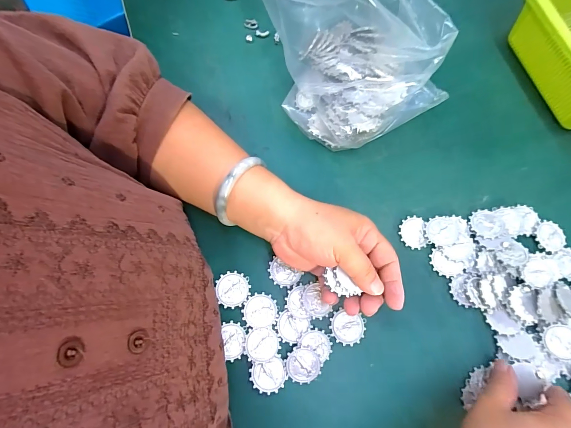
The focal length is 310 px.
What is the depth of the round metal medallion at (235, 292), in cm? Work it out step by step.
Edges: (233, 271), (233, 308)
Real size ≈ 3.6 cm
Size in pixels = 308 − 271 = 37 px
Depth = focal length × real size / size in pixels = 310 × 3.6 / 37 = 30.2 cm
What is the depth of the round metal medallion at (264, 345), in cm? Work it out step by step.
Edges: (245, 344), (279, 344)
Real size ≈ 3.2 cm
Size in pixels = 279 − 245 = 34 px
Depth = focal length × real size / size in pixels = 310 × 3.2 / 34 = 29.2 cm
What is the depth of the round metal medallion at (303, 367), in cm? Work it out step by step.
Edges: (303, 347), (303, 383)
Real size ≈ 3.3 cm
Size in pixels = 383 − 347 = 36 px
Depth = focal length × real size / size in pixels = 310 × 3.3 / 36 = 28.4 cm
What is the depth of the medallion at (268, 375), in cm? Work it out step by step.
Edges: (275, 356), (275, 392)
Real size ≈ 3.3 cm
Size in pixels = 392 − 356 = 36 px
Depth = focal length × real size / size in pixels = 310 × 3.3 / 36 = 28.4 cm
